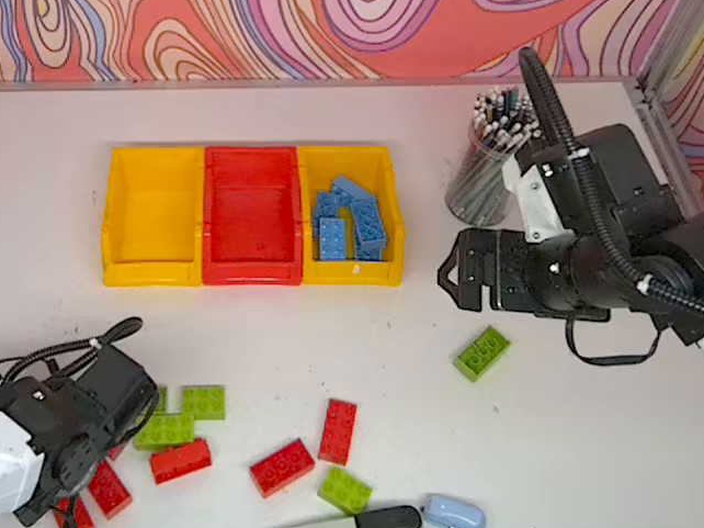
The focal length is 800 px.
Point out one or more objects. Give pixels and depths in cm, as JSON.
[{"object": "mesh cup of pencils", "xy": [502, 124], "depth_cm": 95.3}, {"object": "red plastic bin", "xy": [253, 205], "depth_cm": 108.0}]
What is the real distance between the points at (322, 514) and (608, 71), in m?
0.862
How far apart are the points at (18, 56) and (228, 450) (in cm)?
68.8
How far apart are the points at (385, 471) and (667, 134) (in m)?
0.741
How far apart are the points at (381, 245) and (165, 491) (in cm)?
38.7
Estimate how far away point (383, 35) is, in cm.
123.7
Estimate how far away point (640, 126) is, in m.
1.229
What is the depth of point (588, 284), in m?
0.575
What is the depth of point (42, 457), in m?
0.579
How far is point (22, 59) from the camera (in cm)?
125.6
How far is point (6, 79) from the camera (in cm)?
128.0
